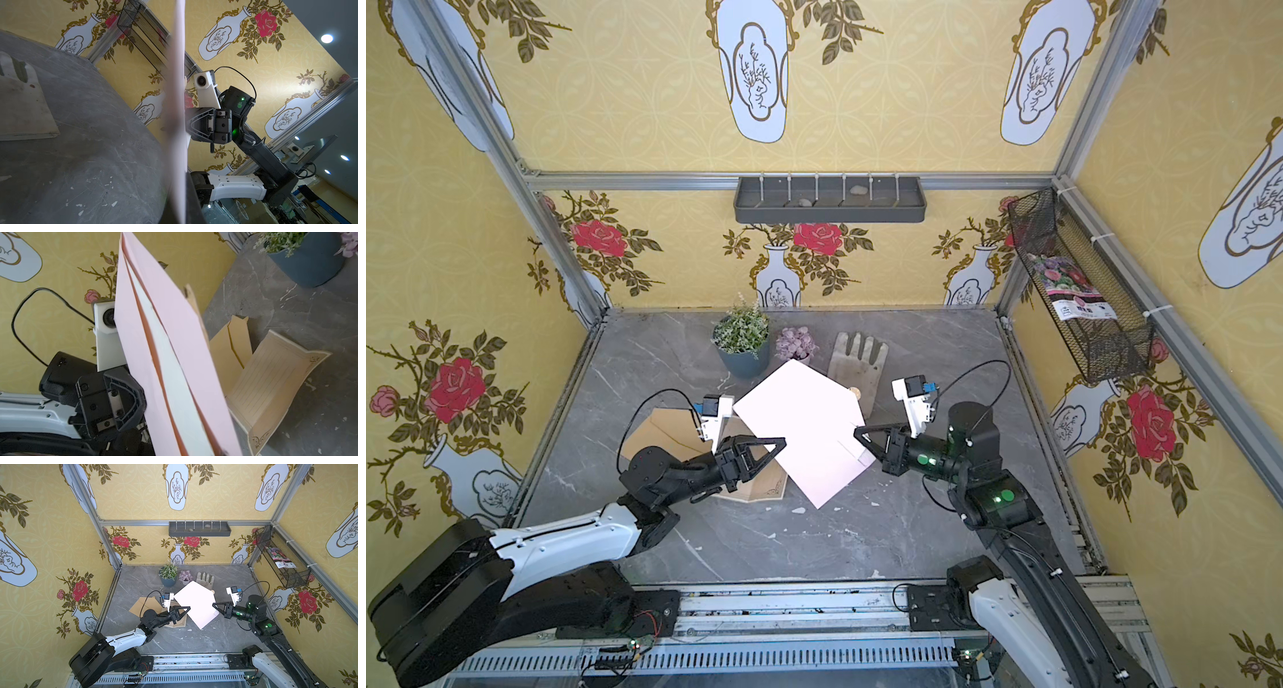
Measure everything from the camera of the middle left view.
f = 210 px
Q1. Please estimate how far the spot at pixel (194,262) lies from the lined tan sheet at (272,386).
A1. Just about 57.7 cm.

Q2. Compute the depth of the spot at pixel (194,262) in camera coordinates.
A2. Estimated at 82.1 cm.

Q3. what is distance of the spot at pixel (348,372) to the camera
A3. It's 29.1 cm away.

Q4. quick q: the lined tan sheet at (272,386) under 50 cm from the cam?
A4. yes

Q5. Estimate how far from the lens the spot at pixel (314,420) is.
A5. Roughly 29.9 cm.

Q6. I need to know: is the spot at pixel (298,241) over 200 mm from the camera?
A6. yes

